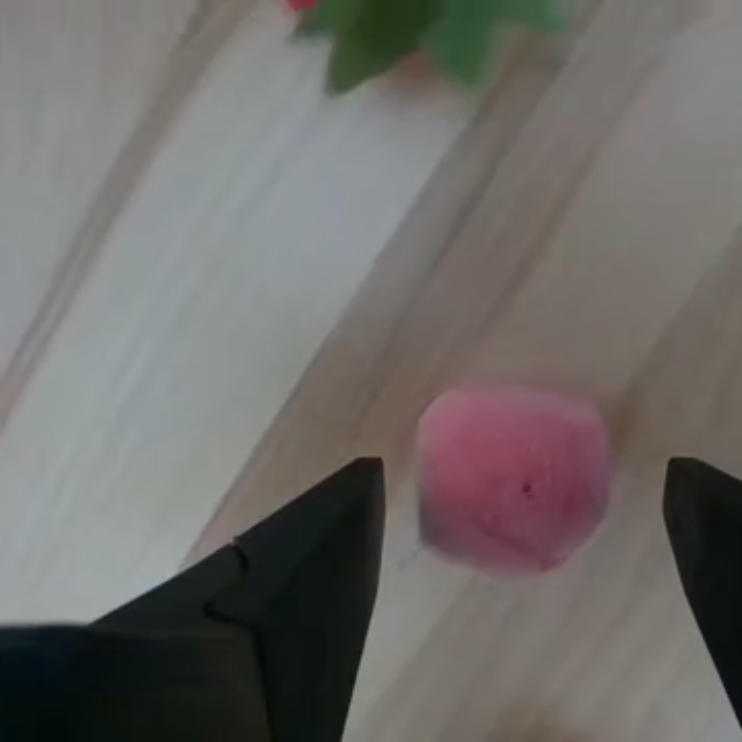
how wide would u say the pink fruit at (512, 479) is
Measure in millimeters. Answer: The physical width of the pink fruit at (512, 479) comes out to 31 millimeters.
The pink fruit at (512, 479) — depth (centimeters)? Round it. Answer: From the viewpoint of this photo, the pink fruit at (512, 479) is 10 centimeters away.
